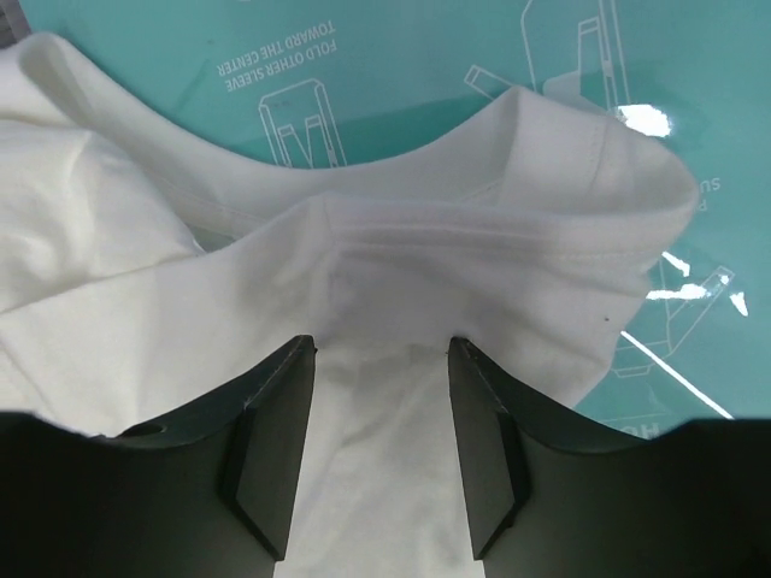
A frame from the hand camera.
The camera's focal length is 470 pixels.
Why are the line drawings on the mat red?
The line drawings on the mat aren't red; they are white.
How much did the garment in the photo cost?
I can't tell its price from the photo.
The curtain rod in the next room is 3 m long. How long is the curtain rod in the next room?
The curtain rod in the next room is 3 m long.
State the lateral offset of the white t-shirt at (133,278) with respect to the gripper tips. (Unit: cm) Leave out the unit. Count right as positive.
-8.2
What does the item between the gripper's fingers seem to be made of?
It seems to be made of soft fabric, possibly cotton.
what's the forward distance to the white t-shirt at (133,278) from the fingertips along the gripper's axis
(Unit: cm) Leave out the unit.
2.1
